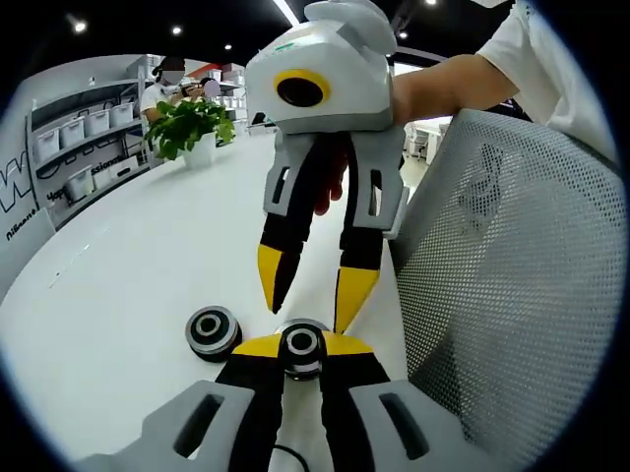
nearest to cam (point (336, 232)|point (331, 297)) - point (331, 297)
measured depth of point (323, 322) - 15.4 centimetres
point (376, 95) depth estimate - 7.7 centimetres
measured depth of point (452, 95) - 14.8 centimetres
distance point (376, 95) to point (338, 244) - 17.9 centimetres
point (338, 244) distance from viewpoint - 24.0 centimetres
